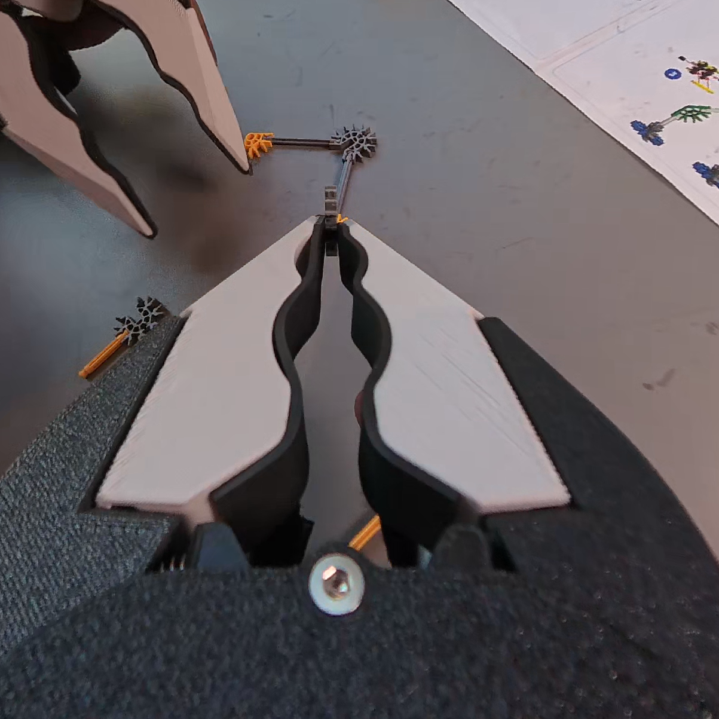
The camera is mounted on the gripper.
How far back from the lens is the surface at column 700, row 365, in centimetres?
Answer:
17.2 centimetres
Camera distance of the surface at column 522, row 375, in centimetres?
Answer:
8.7 centimetres
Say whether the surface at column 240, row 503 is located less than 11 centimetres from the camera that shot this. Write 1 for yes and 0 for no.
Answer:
1
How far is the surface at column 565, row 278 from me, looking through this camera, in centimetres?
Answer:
18.7 centimetres
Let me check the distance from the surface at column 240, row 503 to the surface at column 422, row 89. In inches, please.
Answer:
8.9 inches
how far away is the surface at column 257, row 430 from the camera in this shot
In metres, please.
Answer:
0.076 metres
